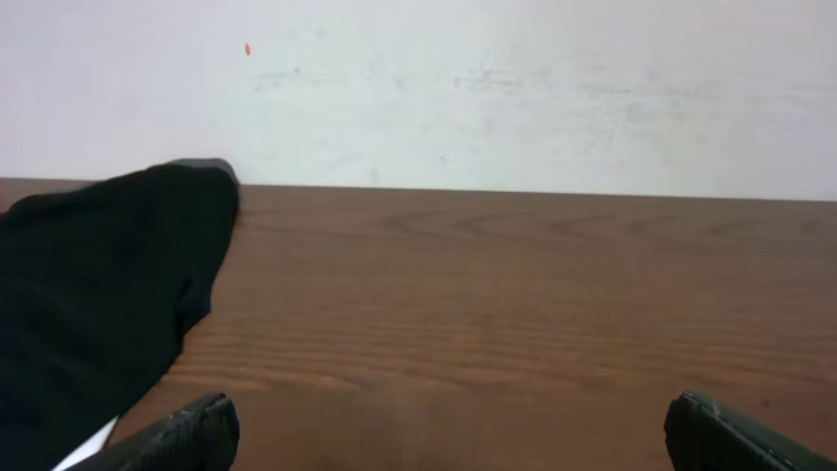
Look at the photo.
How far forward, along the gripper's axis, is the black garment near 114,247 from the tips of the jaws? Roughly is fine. about 30 centimetres
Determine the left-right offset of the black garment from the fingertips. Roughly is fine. left: 31 centimetres
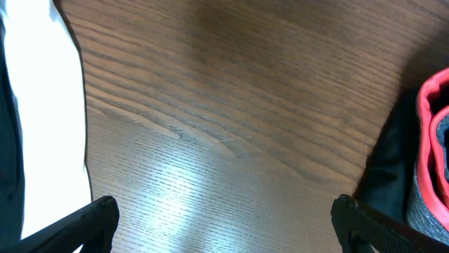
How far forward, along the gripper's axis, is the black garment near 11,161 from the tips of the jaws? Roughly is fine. about 11 centimetres
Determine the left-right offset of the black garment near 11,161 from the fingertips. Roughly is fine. left: 20 centimetres
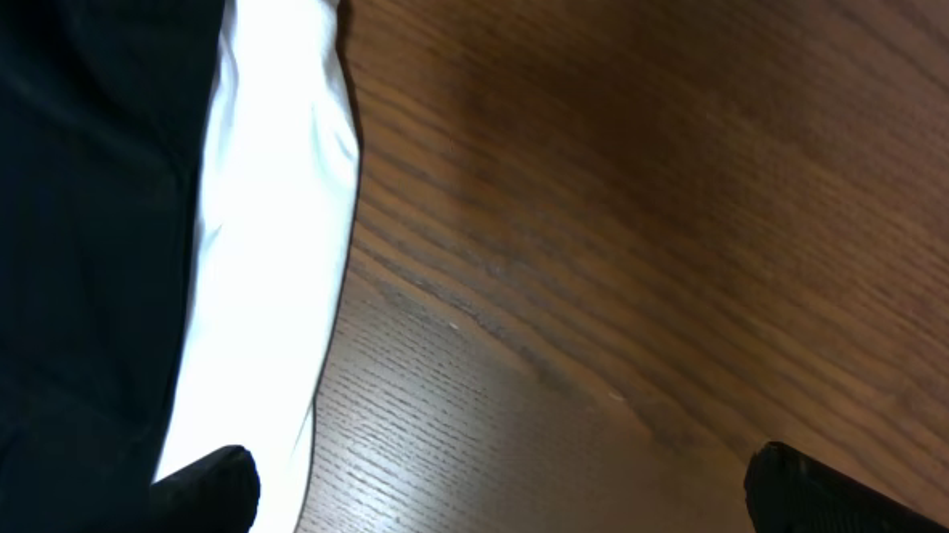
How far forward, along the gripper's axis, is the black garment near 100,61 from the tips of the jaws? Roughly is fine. about 14 centimetres
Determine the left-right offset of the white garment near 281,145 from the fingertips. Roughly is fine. left: 9 centimetres
